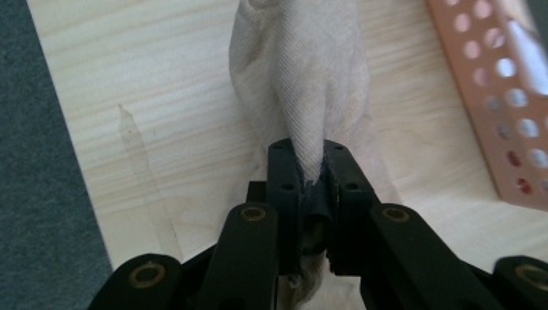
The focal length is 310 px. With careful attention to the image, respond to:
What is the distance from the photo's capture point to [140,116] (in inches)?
6.75

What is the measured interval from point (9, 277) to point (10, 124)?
0.365 metres

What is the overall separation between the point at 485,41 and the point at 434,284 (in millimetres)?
143

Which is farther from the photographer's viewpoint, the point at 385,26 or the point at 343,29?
the point at 385,26

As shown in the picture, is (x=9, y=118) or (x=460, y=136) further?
(x=9, y=118)

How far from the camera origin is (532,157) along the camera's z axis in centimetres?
14.5

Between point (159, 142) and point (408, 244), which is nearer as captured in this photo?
point (408, 244)

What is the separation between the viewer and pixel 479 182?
0.181 meters

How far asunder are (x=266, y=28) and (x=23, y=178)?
88.7cm

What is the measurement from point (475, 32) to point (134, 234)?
20.3cm

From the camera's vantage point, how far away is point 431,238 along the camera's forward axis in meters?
0.065

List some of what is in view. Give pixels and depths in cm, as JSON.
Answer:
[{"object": "basket wall", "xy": [521, 113], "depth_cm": 14.2}, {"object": "sock", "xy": [305, 69], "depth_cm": 9.0}]

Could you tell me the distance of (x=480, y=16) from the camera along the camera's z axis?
0.474ft

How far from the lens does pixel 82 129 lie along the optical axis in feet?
0.555

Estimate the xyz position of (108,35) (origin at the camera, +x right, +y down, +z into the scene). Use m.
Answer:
(-0.091, -0.066, 0.172)

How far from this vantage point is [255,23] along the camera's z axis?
4.65 inches

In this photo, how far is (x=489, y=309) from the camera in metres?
0.047

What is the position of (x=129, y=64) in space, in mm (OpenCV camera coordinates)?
(-80, -50, 172)
